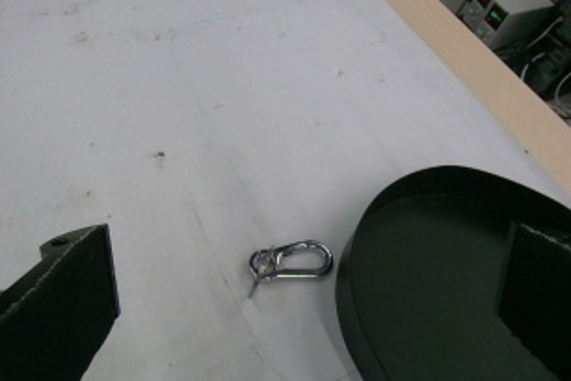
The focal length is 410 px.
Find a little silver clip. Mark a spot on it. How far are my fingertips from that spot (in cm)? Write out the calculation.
Where the fingertips would meet: pixel (293, 246), depth ≈ 11.2 cm
Little silver clip: pixel (266, 261), depth ≈ 22.4 cm
Forward = object depth − fingertip depth = 22.4 − 11.2 = 11.2 cm
Right of the fingertips ≈ -0.6 cm
Down from the fingertips ≈ 1.5 cm
Distance = √(forward² + right² + down²) = √(11.2² + (-0.6)² + 1.5²) = 11.3 cm
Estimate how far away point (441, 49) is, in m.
0.344
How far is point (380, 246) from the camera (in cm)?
24.1
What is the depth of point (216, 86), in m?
0.291
